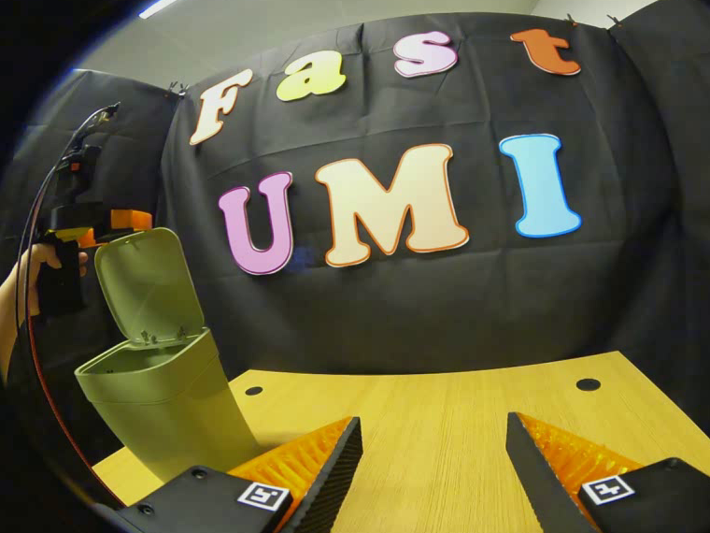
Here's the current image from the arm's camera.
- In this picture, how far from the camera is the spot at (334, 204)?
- 78.6 centimeters or so.
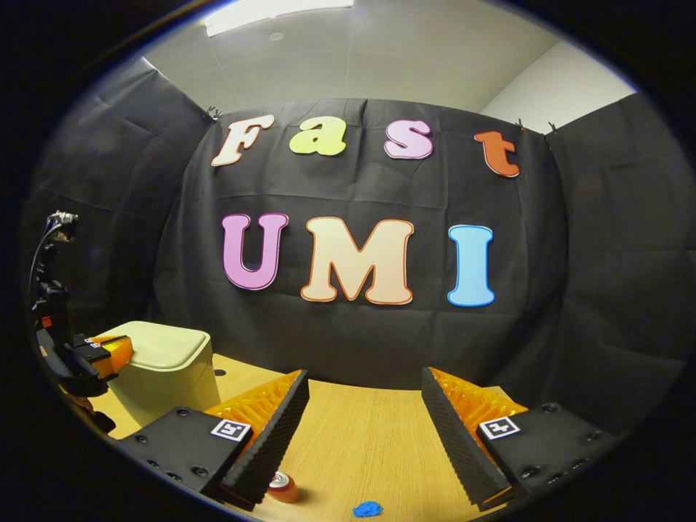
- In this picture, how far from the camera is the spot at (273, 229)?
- 80.1 centimeters or so.
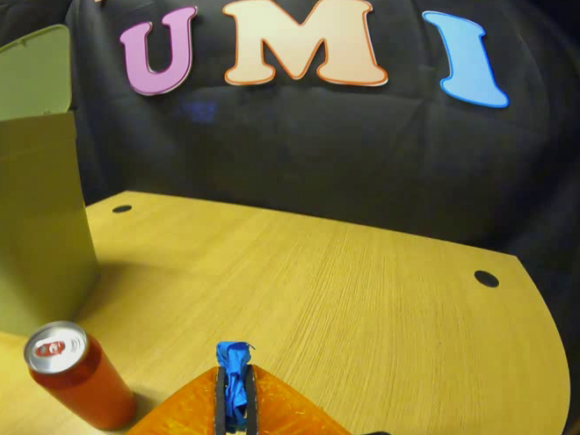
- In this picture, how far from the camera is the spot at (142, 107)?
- 70.7 centimeters or so.
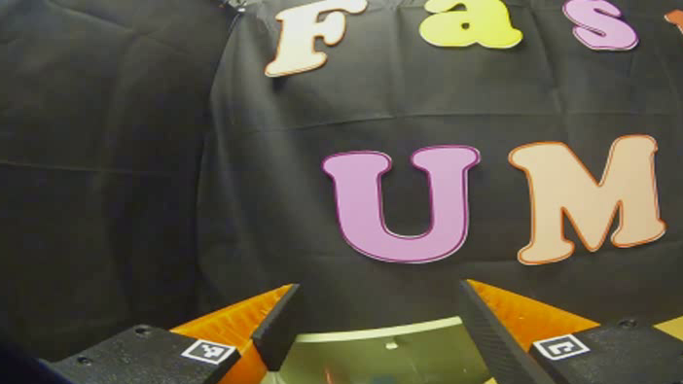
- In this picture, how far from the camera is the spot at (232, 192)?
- 76.3 centimeters or so.
